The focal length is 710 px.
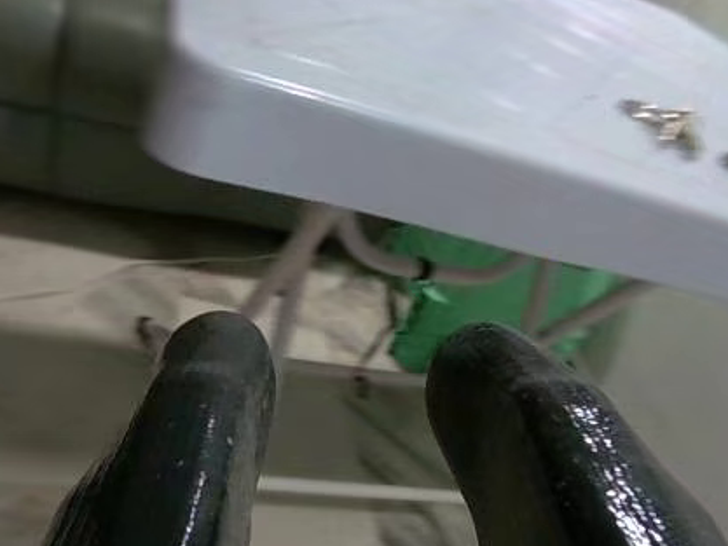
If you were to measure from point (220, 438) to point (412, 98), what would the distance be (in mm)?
239

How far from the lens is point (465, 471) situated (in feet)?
0.292

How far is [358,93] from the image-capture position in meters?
0.264

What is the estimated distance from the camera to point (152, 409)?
0.069m

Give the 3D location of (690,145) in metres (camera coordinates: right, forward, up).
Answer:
(0.177, 0.400, 0.069)

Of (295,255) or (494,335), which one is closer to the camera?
(494,335)

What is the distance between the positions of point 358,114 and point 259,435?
0.185 meters

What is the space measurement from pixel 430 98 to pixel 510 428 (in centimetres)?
23.8

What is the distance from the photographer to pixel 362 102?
0.836ft

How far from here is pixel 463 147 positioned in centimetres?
26.7

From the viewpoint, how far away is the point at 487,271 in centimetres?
86.4

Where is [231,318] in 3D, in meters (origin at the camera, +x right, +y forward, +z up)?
(-0.018, 0.098, -0.006)

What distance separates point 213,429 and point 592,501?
1.37 inches

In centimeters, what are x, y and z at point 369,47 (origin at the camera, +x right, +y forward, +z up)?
(0.2, 34.2, 10.7)

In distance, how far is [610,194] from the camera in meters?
0.293

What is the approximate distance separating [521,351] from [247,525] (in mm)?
38

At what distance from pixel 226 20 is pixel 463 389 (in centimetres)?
24.4

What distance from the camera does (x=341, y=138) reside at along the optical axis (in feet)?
0.830

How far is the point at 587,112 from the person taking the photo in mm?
385
